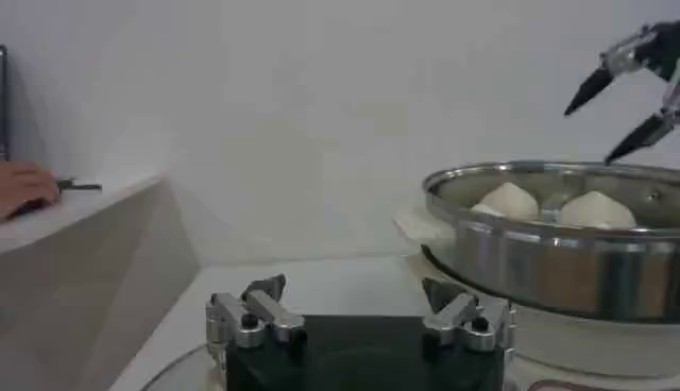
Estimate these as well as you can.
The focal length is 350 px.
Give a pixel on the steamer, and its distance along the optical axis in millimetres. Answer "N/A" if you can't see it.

(553, 256), 258mm

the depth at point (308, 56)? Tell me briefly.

It's about 643mm away.

